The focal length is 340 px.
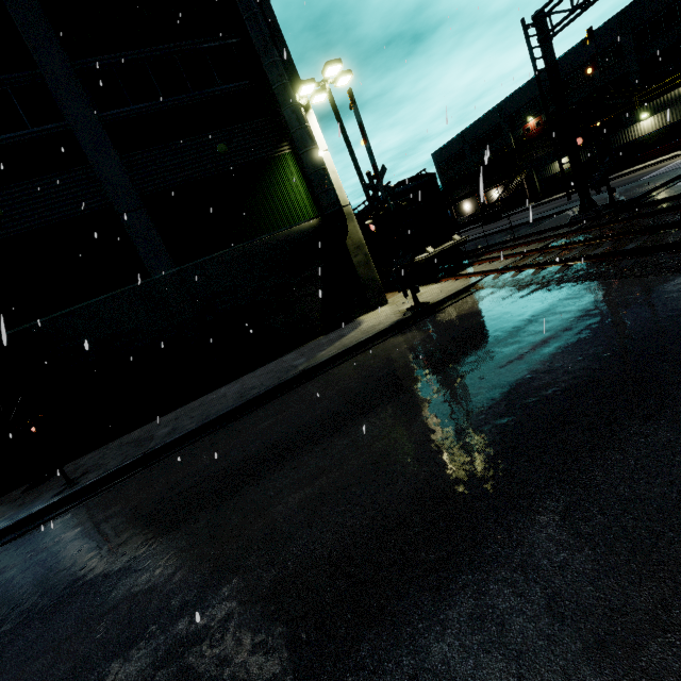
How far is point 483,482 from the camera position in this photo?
3.90 meters

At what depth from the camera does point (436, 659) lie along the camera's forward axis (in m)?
2.50

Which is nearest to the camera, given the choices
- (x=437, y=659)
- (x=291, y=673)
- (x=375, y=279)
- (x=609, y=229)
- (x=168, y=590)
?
(x=437, y=659)

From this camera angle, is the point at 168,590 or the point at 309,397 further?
the point at 309,397

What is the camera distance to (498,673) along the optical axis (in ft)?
7.50

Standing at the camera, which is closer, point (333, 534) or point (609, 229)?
point (333, 534)

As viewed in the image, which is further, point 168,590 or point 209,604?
point 168,590

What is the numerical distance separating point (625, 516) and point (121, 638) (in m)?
5.39

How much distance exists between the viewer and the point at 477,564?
3037mm

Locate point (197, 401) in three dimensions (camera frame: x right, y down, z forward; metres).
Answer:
(-5.59, 2.39, 13.30)

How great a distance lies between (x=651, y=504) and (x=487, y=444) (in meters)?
1.73

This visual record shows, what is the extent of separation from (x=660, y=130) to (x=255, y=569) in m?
45.7

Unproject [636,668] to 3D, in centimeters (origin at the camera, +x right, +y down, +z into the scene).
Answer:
(178, 197, 205)

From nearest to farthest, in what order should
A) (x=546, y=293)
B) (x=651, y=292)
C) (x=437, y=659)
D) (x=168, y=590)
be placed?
(x=437, y=659) → (x=168, y=590) → (x=651, y=292) → (x=546, y=293)

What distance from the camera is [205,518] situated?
5586 mm

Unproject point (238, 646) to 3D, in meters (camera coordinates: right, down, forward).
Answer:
(-0.96, 2.90, 3.23)

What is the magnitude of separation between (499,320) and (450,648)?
297 inches

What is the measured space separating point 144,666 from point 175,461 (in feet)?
19.0

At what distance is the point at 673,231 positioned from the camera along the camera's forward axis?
9.38 m

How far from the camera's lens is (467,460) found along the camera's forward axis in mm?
4352

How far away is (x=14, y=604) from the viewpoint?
5500mm

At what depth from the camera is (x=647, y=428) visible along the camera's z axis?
3676mm

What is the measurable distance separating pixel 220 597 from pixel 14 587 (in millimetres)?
5097
